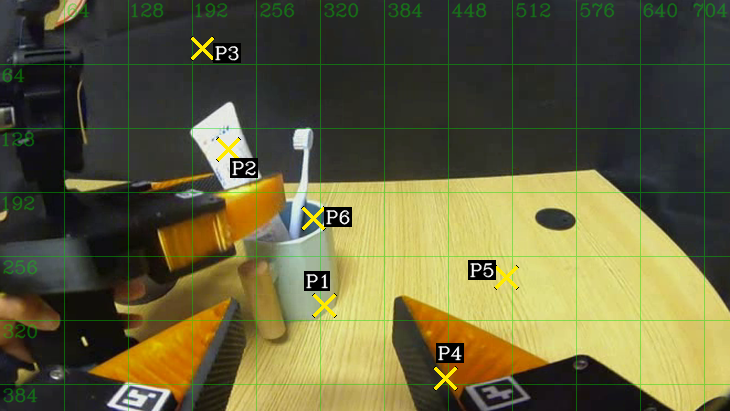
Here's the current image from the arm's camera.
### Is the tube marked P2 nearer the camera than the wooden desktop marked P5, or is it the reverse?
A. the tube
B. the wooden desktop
A.

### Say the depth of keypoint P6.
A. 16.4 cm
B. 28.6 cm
B.

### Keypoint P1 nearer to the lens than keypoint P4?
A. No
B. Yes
A.

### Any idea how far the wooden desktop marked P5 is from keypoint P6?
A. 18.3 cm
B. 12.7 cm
A.

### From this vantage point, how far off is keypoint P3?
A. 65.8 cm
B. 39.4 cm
B.

